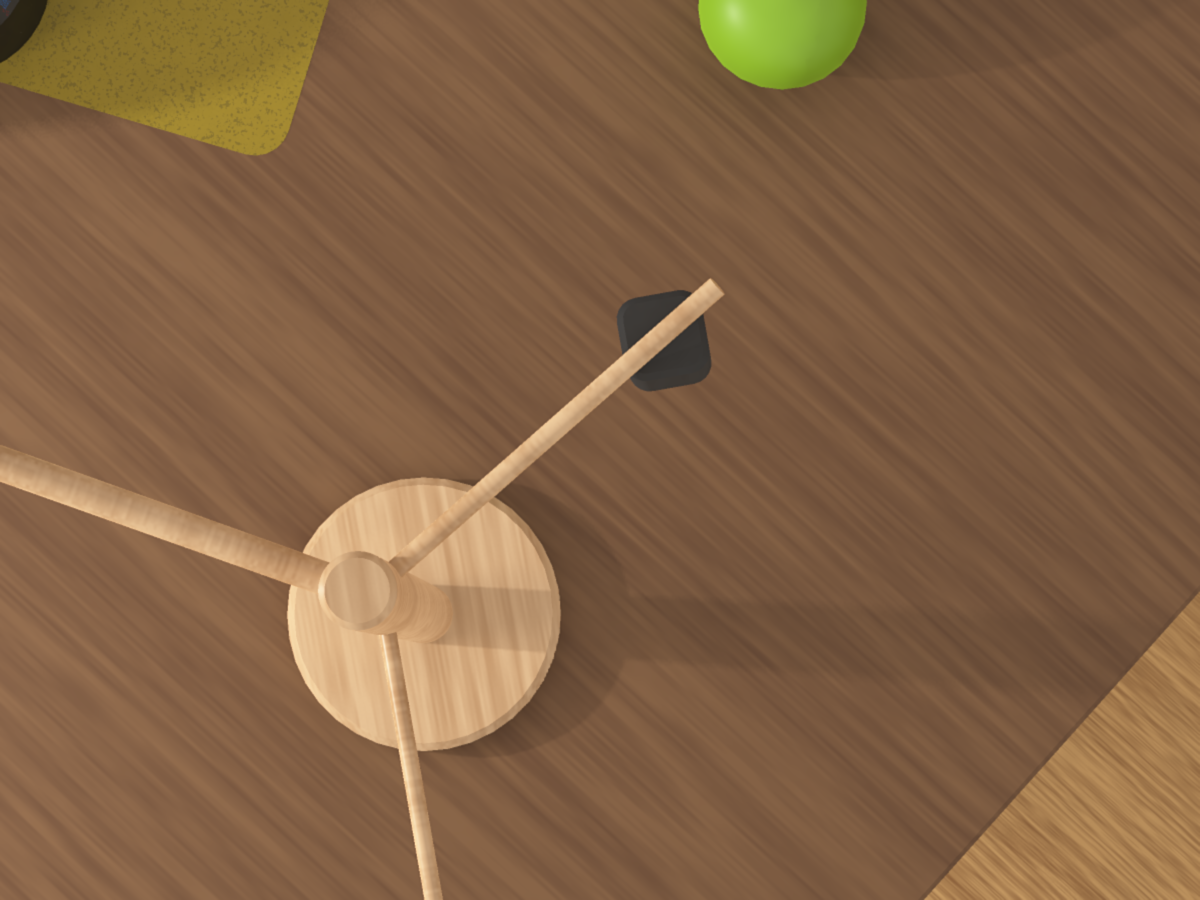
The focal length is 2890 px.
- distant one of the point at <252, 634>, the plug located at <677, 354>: point at <252, 634>
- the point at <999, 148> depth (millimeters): 1149
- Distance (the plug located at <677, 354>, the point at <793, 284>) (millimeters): 301
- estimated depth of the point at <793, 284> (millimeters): 1145
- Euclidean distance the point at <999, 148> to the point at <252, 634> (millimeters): 352
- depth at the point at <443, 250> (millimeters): 1147
